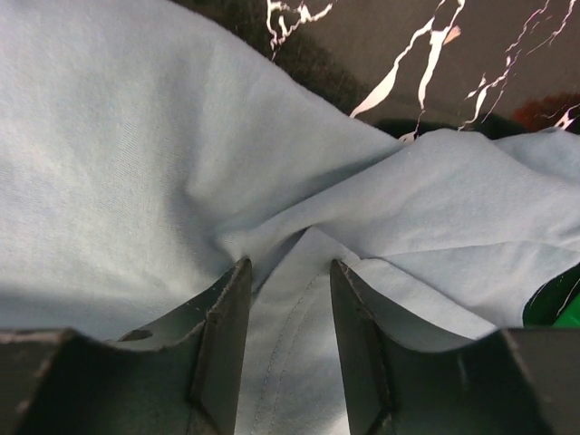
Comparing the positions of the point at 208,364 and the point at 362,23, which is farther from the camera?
the point at 362,23

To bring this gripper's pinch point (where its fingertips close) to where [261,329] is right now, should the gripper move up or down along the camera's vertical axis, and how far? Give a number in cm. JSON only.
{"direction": "down", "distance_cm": 2.7}

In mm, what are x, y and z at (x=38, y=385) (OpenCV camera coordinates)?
(-23, 15, 31)

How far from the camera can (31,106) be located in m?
0.091

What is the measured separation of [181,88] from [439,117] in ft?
0.359

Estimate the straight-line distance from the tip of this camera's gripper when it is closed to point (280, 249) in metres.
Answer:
0.010

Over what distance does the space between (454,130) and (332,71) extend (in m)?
0.056

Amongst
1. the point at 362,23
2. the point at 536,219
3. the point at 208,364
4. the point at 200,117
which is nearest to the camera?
the point at 208,364

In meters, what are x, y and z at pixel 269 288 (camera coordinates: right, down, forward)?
(-0.010, 0.028, 0.148)

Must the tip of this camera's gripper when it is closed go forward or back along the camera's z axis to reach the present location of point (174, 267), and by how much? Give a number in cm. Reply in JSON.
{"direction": "back", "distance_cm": 2.4}

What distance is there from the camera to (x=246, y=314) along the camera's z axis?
0.423ft

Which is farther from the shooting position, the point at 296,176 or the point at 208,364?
the point at 296,176

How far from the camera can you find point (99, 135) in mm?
99

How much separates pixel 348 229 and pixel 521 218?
75 mm

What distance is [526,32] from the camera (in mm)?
148

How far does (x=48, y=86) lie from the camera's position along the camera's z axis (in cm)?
8.8

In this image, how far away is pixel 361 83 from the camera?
5.44 inches

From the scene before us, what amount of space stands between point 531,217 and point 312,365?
0.112 metres

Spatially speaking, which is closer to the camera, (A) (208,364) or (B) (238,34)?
(A) (208,364)

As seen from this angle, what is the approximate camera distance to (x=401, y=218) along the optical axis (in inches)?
5.70

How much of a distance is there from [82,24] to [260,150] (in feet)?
0.197

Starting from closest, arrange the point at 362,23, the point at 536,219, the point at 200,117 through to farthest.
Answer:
the point at 200,117, the point at 362,23, the point at 536,219

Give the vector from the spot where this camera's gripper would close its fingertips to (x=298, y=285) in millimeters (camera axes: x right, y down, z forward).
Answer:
(4, 7, 1)

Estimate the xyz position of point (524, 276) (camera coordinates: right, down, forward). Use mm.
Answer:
(112, 27, 171)

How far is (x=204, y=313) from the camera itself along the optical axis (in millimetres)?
90

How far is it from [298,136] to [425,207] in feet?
0.197

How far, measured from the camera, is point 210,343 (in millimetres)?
76
